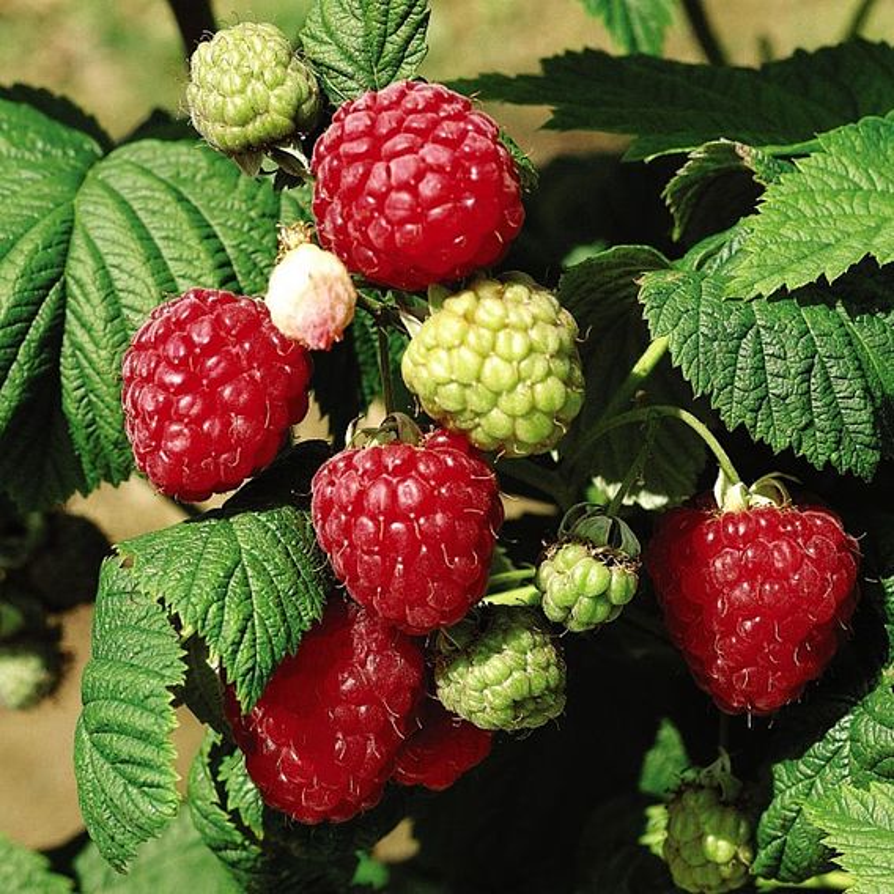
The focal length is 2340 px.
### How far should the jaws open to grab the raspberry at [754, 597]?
The real-world width of the raspberry at [754, 597] is close to 0.02 m.

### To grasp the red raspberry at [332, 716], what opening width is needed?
Measured across, the red raspberry at [332, 716] comes to 0.02 m.

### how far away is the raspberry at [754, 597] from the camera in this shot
The distance from the camera to the raspberry at [754, 597] is 0.24 m.

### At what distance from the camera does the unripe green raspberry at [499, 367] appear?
Relative to the camera, the unripe green raspberry at [499, 367] sits at a depth of 0.21 m.

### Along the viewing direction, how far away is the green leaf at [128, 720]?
The distance from the camera to the green leaf at [128, 720] is 0.23 m.

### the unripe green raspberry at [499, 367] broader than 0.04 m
no

